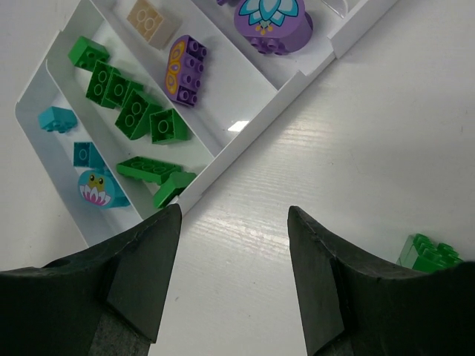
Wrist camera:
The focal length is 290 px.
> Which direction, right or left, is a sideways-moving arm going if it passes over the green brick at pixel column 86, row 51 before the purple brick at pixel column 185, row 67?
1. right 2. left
1.
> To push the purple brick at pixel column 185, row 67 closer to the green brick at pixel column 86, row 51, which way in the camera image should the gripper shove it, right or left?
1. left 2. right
1.
